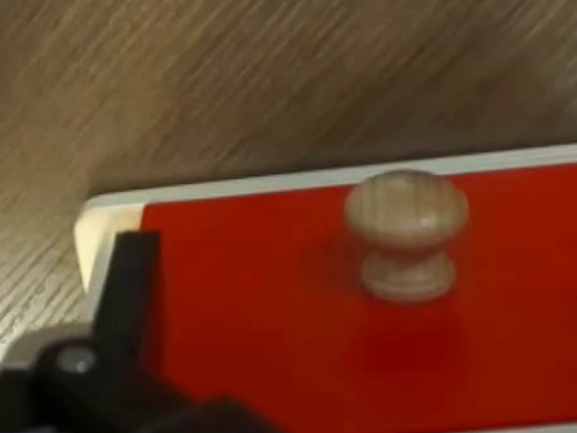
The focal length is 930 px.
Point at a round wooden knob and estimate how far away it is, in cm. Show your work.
Position in the image: (406, 203)
Opposite edges: (406, 170), (406, 302)
Apparent size = 302 − 170 = 132 px
Real size ≈ 2.6 cm
Depth = focal length × real size / apparent size = 930 × 2.6 / 132 = 18.3 cm
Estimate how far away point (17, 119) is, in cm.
23.5
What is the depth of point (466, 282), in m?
0.183
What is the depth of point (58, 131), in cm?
23.6
